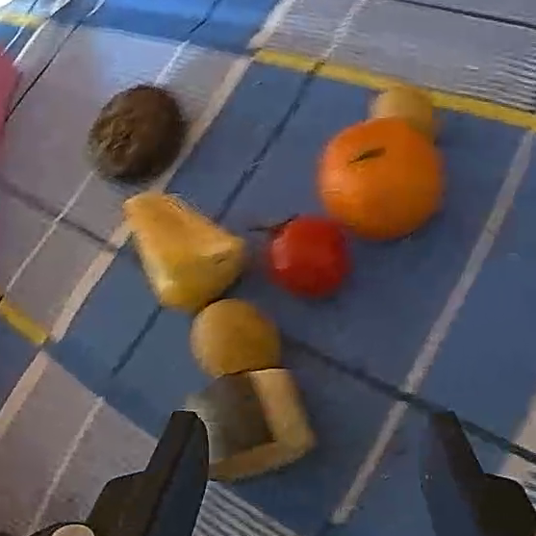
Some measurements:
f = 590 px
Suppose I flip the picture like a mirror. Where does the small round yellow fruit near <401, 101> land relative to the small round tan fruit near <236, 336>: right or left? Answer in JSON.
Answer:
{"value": "left"}
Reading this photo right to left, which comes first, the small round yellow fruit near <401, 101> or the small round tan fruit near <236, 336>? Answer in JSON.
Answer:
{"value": "the small round yellow fruit"}
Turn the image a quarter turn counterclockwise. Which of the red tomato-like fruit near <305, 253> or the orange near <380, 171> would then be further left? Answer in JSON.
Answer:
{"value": "the orange"}
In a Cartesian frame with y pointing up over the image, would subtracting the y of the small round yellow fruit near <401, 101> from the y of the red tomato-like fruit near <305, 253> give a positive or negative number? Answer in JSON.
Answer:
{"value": "negative"}
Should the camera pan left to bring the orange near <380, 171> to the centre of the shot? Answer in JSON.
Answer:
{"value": "no"}
